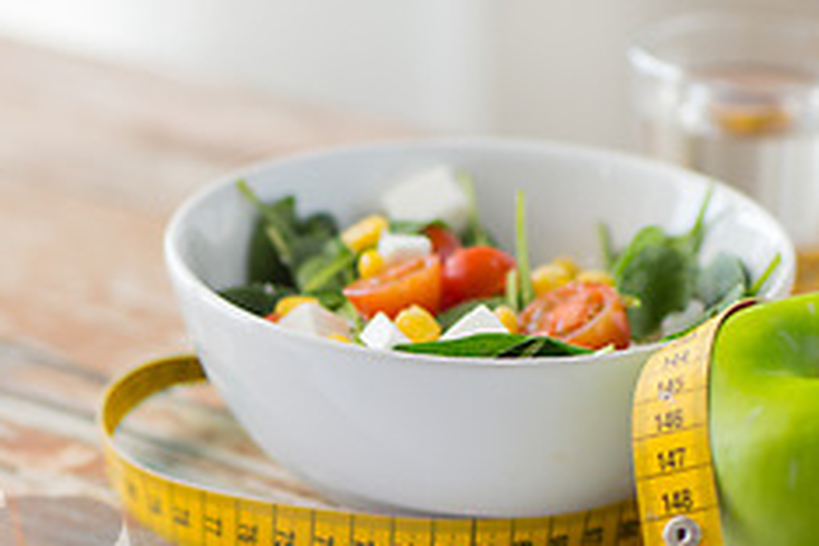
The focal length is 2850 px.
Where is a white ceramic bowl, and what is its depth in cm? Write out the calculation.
Position in the image: (446, 400)
Edge pixels: (208, 365), (789, 281)
Apparent size = √((789 − 208)² + (365 − 281)²) = 587 px
True size ≈ 15.1 cm
Depth = focal length × true size / apparent size = 2850 × 15.1 / 587 = 73.3 cm
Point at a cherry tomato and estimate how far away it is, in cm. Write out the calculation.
Position in the image: (400, 288)
Edge pixels: (348, 299), (442, 278)
Apparent size = √((442 − 348)² + (299 − 278)²) = 96 px
True size ≈ 2.6 cm
Depth = focal length × true size / apparent size = 2850 × 2.6 / 96 = 77.2 cm
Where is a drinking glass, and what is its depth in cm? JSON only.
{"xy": [764, 113], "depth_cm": 88.7}
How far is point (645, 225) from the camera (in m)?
0.799
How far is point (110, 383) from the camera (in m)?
0.841
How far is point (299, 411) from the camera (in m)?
0.736
